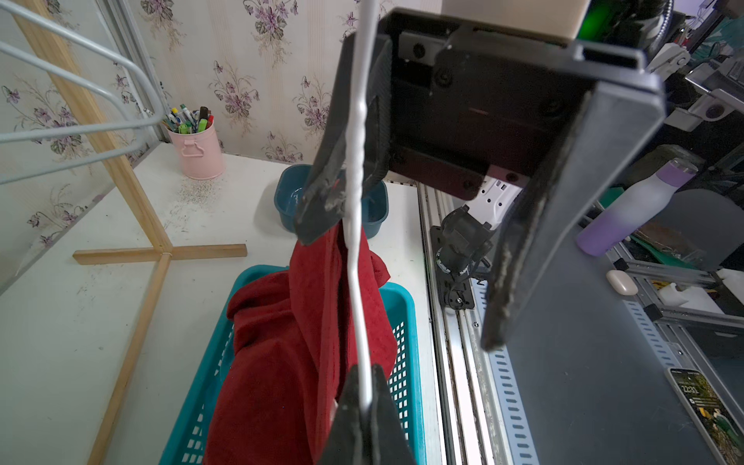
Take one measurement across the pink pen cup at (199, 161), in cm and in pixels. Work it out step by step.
Physical size ≈ 10.5 cm
Opposite edges: (192, 133), (205, 179)
Apparent size = √((205 - 192)² + (179 - 133)²) = 48 px
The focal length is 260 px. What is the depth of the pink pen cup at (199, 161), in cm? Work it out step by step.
Depth = focal length × physical size / apparent size = 260 × 10.5 / 48 = 56.9 cm
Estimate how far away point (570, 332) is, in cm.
52.7
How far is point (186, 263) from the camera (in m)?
0.490
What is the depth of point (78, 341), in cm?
38.6
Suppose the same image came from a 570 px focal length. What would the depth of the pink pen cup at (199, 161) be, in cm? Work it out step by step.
Depth = focal length × physical size / apparent size = 570 × 10.5 / 48 = 124.7 cm
